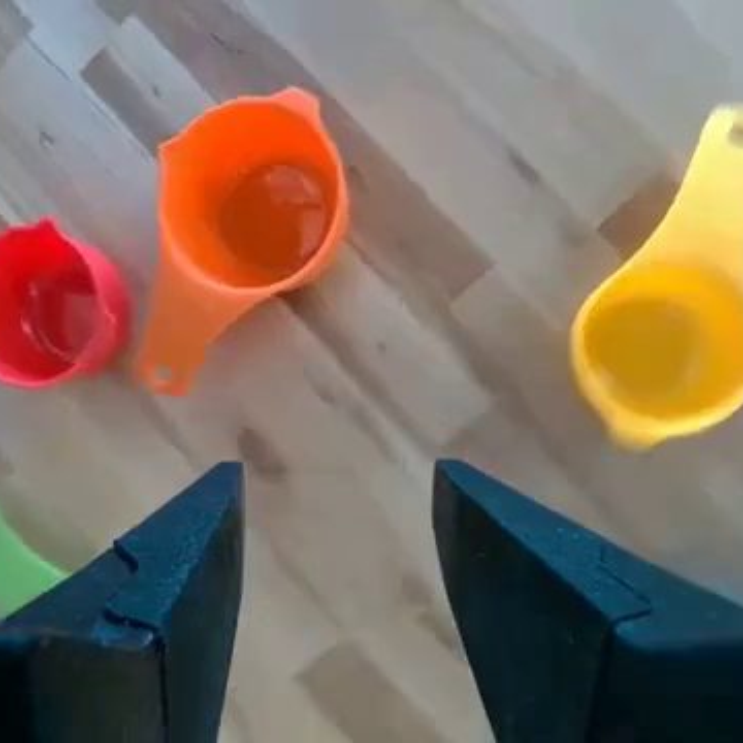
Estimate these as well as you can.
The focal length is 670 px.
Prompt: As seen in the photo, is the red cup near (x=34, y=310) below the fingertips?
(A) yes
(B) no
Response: B

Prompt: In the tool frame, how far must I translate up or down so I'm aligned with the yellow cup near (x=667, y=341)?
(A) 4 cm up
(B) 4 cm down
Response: B

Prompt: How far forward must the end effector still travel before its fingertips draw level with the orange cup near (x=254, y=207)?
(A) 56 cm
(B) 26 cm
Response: B

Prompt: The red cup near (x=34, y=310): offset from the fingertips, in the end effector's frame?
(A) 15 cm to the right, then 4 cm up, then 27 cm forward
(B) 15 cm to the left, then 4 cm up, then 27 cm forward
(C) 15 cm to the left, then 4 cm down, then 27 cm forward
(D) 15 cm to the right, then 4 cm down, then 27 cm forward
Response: C

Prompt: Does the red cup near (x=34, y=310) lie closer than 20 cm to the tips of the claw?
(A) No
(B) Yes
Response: A

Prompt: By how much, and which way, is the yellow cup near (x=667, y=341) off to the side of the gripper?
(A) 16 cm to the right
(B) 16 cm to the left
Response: A

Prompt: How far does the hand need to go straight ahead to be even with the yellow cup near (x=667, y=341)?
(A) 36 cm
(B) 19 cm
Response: B

